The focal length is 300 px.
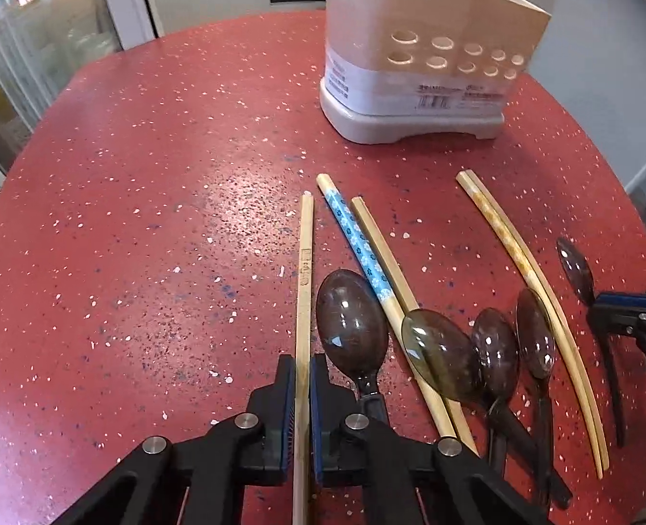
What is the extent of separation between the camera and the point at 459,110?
0.183 m

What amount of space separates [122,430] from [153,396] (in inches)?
1.10

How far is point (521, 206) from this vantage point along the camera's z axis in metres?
0.182

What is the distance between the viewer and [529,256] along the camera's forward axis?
15.5cm

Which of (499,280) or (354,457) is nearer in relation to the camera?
(354,457)

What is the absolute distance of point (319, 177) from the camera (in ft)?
0.566

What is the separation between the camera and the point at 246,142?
194mm

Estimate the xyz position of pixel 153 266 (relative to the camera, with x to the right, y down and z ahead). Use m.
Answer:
(-0.094, 0.001, 0.148)

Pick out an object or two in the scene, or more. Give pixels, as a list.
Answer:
- glass-fronted cabinet [11, 54]

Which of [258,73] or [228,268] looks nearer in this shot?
[228,268]

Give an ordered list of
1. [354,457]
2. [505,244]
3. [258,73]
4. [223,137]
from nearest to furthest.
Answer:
[354,457]
[505,244]
[223,137]
[258,73]

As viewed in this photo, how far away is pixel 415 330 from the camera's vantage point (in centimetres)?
12.7

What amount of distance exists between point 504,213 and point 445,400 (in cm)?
12.6

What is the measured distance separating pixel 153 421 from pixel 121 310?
64mm

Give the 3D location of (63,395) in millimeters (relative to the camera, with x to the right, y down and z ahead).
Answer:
(-148, 73, 108)

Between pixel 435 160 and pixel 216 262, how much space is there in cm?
16.2

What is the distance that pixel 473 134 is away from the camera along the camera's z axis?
20.5 cm

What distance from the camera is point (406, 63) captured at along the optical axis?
0.143 metres
